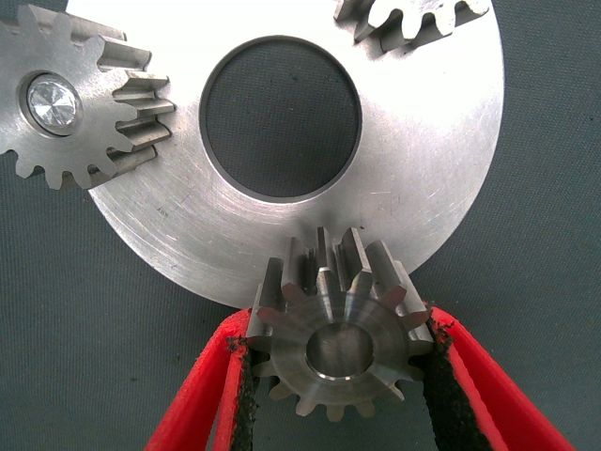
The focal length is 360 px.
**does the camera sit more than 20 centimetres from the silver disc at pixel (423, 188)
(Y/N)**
N

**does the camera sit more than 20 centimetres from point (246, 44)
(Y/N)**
N

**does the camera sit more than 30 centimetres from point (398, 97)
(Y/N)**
N

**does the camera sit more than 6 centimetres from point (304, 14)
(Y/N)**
Y

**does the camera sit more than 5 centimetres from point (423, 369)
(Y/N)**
Y

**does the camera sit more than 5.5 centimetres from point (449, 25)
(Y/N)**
Y

